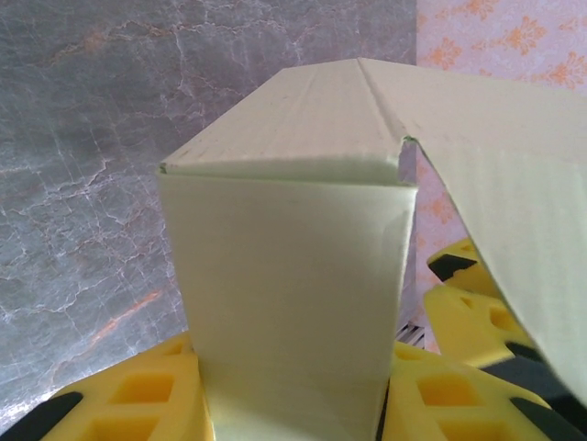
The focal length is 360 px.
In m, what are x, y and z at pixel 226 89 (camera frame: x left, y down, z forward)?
(0.052, -0.109, 0.299)

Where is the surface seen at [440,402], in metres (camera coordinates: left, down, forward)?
(-0.029, 0.034, 0.068)

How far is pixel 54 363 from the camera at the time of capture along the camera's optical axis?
20.8cm

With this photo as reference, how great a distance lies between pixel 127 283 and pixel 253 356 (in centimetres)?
20.0

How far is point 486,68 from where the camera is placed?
2.024 ft

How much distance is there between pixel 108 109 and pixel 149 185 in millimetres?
54

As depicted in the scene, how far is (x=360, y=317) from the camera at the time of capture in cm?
6.1

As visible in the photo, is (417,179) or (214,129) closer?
(214,129)

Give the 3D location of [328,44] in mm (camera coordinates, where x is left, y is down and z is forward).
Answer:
(-46, -204, 416)

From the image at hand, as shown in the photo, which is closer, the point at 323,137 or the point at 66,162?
the point at 323,137

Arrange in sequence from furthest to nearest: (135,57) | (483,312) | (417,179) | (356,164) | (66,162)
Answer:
1. (417,179)
2. (135,57)
3. (66,162)
4. (483,312)
5. (356,164)

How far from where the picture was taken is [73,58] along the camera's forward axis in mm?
208

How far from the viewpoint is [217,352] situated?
70 millimetres

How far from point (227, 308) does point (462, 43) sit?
0.736 meters

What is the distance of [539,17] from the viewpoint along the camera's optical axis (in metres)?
0.566

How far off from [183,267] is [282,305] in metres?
0.019

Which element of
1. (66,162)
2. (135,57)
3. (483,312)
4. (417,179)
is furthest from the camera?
(417,179)

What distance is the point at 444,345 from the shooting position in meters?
0.166

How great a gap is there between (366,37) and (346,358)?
1.675ft

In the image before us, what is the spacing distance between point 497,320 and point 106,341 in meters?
0.225

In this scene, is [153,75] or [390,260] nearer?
[390,260]

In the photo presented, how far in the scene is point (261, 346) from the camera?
68mm

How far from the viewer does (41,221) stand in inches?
7.87
